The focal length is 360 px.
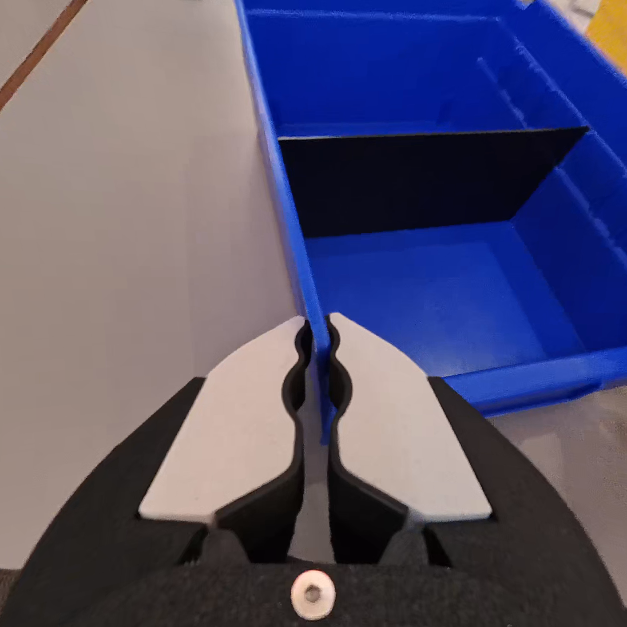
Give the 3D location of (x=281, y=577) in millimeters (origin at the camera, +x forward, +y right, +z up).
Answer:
(47, -5, -38)

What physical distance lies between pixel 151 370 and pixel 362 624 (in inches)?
7.59

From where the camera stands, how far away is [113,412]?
0.192 m

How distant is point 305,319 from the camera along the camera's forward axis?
0.120 m

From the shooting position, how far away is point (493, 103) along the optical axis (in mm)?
301

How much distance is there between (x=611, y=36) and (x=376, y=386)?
40.8 centimetres

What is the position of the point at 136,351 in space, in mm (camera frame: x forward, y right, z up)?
(212, -105, -25)

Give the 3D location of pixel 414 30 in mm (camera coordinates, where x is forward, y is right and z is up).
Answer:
(291, 76, 209)

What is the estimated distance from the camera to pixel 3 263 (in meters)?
0.236

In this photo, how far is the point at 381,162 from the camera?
0.219 metres

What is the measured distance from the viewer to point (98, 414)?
191mm

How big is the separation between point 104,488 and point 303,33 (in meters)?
0.317

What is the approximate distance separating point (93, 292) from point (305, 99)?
22.4cm

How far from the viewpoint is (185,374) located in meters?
0.206

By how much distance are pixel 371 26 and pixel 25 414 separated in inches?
13.45

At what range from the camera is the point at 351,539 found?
0.538 feet

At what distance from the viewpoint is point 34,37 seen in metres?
0.394
